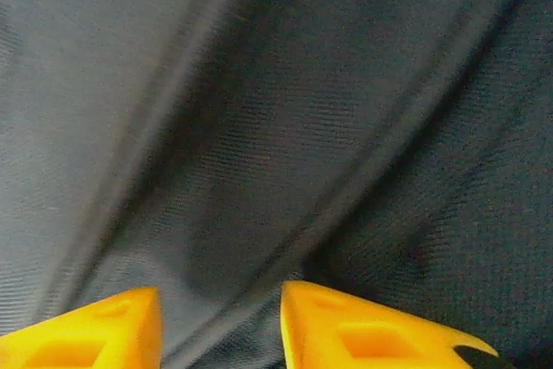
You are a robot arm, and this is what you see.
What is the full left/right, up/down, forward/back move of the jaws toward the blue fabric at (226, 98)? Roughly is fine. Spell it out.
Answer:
one millimetre right, then forty-two millimetres up, then sixteen millimetres forward
